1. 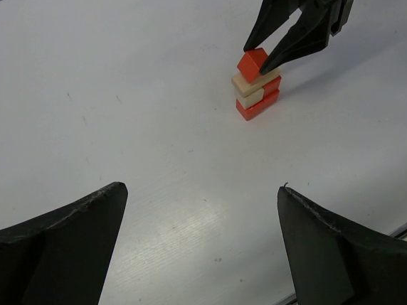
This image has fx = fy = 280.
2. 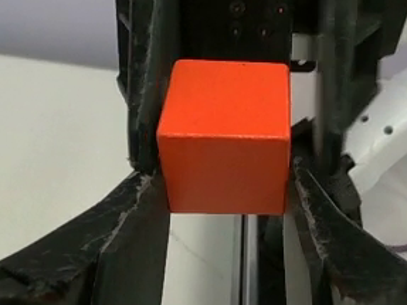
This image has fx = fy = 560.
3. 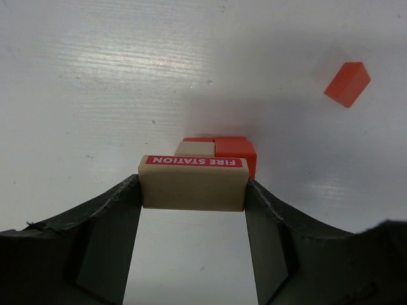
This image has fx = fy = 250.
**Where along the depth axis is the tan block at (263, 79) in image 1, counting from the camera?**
The distance between the camera and the tan block at (263, 79) in image 1 comes out to 36.3cm.

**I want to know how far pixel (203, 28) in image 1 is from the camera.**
Pixel (203, 28) in image 1 has a depth from the camera of 48.6cm.

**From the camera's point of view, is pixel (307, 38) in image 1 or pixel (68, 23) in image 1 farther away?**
As for pixel (68, 23) in image 1 and pixel (307, 38) in image 1, the farther away is pixel (68, 23) in image 1.

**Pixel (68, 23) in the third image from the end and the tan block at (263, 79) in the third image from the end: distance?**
The distance from pixel (68, 23) in the third image from the end to the tan block at (263, 79) in the third image from the end is 38.6cm.

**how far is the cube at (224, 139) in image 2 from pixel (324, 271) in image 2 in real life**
As the crow flies, pixel (324, 271) in image 2 to the cube at (224, 139) in image 2 is 5.4cm.

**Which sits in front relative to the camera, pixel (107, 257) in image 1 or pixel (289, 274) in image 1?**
Of the two, pixel (107, 257) in image 1 and pixel (289, 274) in image 1, the one nearest the camera is pixel (107, 257) in image 1.

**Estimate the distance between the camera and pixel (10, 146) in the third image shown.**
Pixel (10, 146) in the third image shown sits 25.1cm from the camera.

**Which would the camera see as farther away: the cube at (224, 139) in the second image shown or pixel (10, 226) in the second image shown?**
Of the cube at (224, 139) in the second image shown and pixel (10, 226) in the second image shown, the one farther from the camera is pixel (10, 226) in the second image shown.

